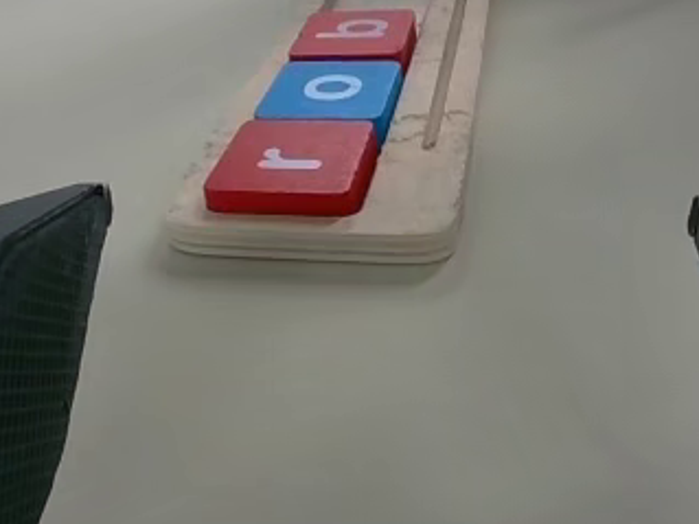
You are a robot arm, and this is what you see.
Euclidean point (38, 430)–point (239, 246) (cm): 9.7
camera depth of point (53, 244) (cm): 8.5
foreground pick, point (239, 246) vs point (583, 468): point (583, 468)
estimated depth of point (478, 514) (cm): 12.4
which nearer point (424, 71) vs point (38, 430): point (38, 430)
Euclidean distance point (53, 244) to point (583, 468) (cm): 8.2
